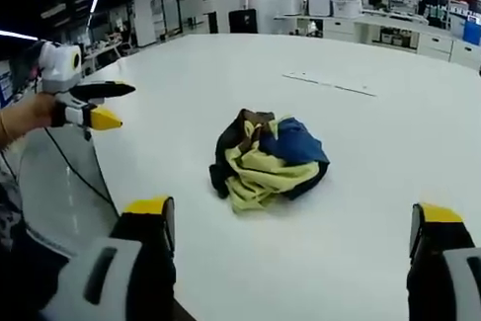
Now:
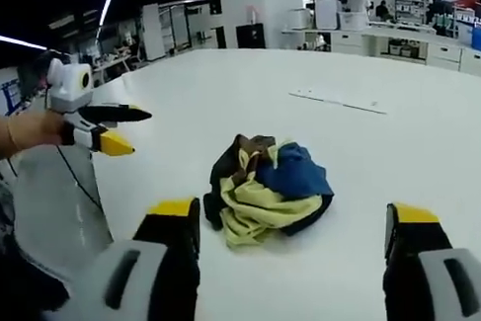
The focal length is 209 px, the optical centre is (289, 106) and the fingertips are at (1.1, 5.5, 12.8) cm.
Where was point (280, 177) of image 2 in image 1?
[282, 146]
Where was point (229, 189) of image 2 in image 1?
[236, 156]
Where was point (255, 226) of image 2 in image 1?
[260, 191]
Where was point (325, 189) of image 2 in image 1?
[321, 157]
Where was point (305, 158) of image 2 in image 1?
[303, 130]
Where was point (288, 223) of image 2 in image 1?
[291, 187]
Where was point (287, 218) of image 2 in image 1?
[290, 182]
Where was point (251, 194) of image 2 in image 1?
[257, 159]
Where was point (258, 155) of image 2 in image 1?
[260, 127]
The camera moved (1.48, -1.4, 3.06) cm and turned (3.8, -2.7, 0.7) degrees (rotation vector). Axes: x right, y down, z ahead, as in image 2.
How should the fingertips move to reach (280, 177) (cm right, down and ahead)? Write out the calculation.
Match in image 1: (282, 146)
Lens distortion: too large to triangulate
Estimated depth ≈ 23.3 cm
Right of the camera ≈ -1.0 cm
Down from the camera ≈ 8.3 cm
Offset = (right, down, depth) − fingertips = (-1.0, 8.3, 23.3) − (1.1, 5.5, 12.8) = (-2.1, 2.8, 10.5) cm
Between the fingers? no
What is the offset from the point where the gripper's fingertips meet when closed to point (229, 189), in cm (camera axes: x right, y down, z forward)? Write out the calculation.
Match in image 1: (236, 156)
Lens distortion: too large to triangulate
Estimated depth ≈ 22.2 cm
Right of the camera ≈ -7.0 cm
Down from the camera ≈ 9.6 cm
Offset = (right, down, depth) − fingertips = (-7.0, 9.6, 22.2) − (1.1, 5.5, 12.8) = (-8.1, 4.1, 9.4) cm
Between the fingers? no
